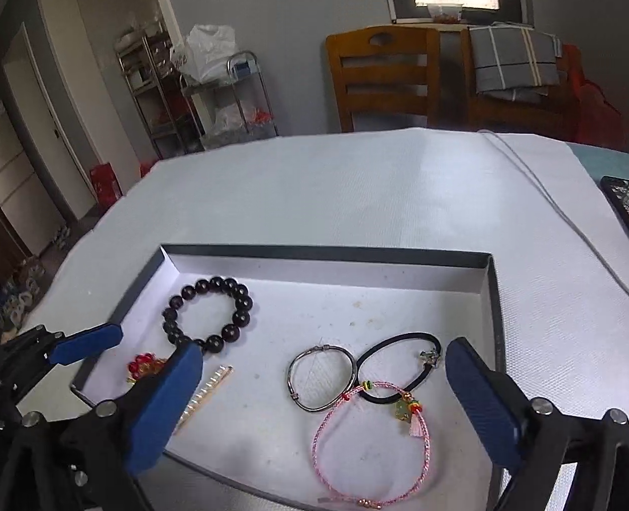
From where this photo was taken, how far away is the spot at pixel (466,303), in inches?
8.1 inches from the camera.
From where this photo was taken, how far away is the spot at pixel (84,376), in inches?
7.4 inches from the camera.
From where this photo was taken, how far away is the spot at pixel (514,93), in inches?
28.7 inches from the camera.
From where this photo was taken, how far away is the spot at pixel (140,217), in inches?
17.2 inches from the camera.
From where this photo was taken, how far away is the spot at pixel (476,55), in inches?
28.3 inches from the camera.
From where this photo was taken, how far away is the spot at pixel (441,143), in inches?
15.5 inches from the camera.
